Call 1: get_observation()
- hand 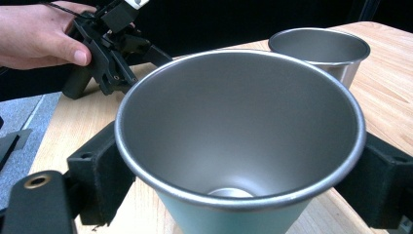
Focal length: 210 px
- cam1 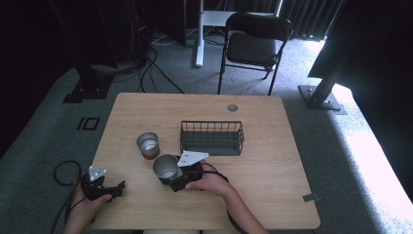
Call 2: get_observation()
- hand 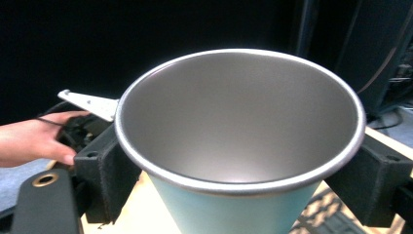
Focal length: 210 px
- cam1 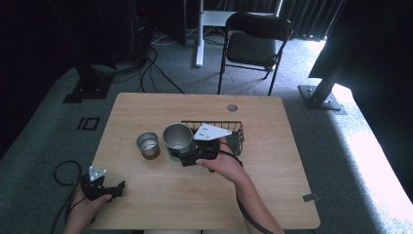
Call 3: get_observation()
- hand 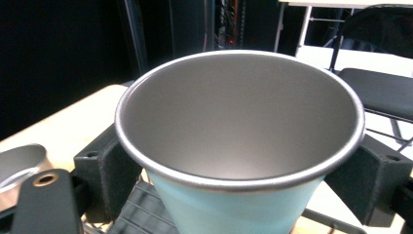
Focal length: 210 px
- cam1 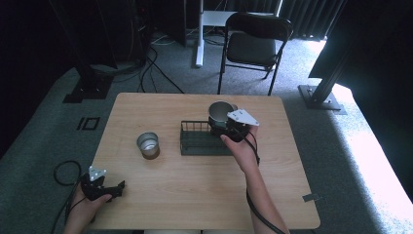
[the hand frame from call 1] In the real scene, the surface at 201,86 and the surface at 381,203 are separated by 3 inches, point to point.
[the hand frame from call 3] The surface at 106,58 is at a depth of 53 inches.
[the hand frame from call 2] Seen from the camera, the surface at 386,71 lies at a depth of 46 inches.
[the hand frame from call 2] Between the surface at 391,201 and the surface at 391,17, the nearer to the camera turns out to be the surface at 391,201.
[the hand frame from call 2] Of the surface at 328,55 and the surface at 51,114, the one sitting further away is the surface at 328,55.
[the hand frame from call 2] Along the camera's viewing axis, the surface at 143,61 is 41 inches out.
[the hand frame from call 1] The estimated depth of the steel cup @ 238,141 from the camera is 5 inches.
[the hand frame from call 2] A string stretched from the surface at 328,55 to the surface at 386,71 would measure 12 inches.
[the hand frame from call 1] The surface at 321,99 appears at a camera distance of 3 inches.
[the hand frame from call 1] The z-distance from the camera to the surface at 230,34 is 44 inches.
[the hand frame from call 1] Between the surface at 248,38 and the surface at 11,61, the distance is 44 inches.
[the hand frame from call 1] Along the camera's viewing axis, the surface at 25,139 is 45 inches out.
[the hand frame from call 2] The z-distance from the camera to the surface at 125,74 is 40 inches.
